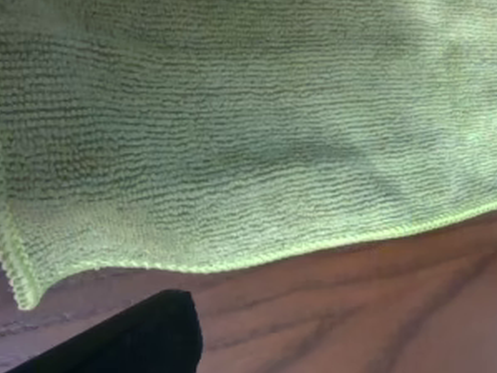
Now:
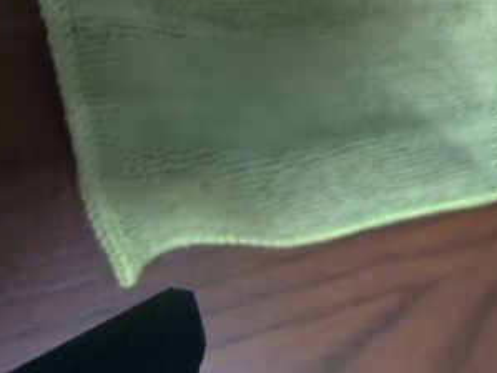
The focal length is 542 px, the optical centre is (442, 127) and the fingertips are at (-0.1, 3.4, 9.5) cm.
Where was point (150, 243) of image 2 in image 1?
[56, 266]
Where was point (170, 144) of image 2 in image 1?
[87, 166]
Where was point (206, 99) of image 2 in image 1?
[130, 120]
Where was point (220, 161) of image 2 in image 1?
[139, 186]
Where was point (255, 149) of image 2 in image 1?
[177, 174]
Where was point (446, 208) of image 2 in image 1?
[371, 238]
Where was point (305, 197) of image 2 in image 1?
[226, 224]
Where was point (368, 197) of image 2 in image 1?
[291, 225]
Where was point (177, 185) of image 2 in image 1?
[91, 208]
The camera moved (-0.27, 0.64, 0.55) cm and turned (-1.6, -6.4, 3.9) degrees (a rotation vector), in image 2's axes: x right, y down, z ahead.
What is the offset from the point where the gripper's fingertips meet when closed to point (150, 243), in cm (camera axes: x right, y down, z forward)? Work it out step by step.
Match in image 1: (56, 266)
Lens distortion: small
Corrected for the turn = (56, 266) rotated by (1.6, 6.4, -3.9) degrees = (152, 263)
Shift in y = 263 − 243 = 20 px
Pixels from centre = 263 − 127 = 136 px
Depth = (focal length × move down − pixels from centre × move ahead) / shift = (542 × 0.64 − 136 × 0.55) / 20 = (346.88 − 74.8) / 20 = 272.08 / 20 = 13.6 cm
Right of the camera = (x − centre x) × depth / focal length = (150 − 442) × 13.6 / 542 = -7.3 cm
Down from the camera = (y − centre y) × depth / focal length = (243 − 127) × 13.6 / 542 = 2.9 cm
From the fingertips = (right, down, depth) − fingertips = (-7.3, 2.9, 13.6) − (-0.1, 3.4, 9.5) = (-7.2, -0.5, 4.1) cm
Would closing now pinch that exact spot? no
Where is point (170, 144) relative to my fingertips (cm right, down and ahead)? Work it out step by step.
Match in image 1: (87, 166)
Lens distortion: small
Corrected for the turn = (87, 166) rotated by (1.6, 6.4, -3.9) degrees = (171, 169)
Shift in y = 169 − 144 = 25 px
Pixels from centre = 169 − 127 = 42 px
Depth = (focal length × move down − pixels from centre × move ahead) / shift = (542 × 0.64 − 42 × 0.55) / 25 = (346.88 − 23.1) / 25 = 323.78 / 25 = 13.0 cm
Right of the camera = (x − centre x) × depth / focal length = (170 − 442) × 13.0 / 542 = -6.5 cm
Down from the camera = (y − centre y) × depth / focal length = (144 − 127) × 13.0 / 542 = 0.4 cm
From the fingertips = (right, down, depth) − fingertips = (-6.5, 0.4, 13.0) − (-0.1, 3.4, 9.5) = (-6.4, -3.0, 3.5) cm
Would closing now pinch that exact spot? no
